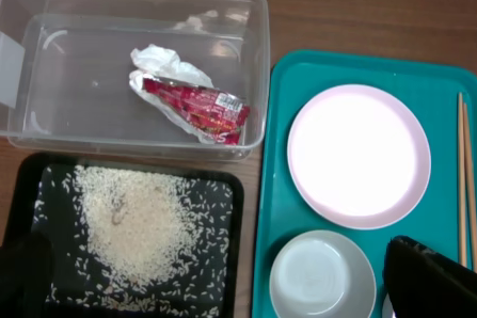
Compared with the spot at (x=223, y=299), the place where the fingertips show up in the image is higher.
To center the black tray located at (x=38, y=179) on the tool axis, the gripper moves 23.4 cm to the left and 18.3 cm down.
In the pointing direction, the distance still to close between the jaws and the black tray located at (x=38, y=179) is 29.5 cm.
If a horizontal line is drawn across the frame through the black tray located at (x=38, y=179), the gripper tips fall below it.
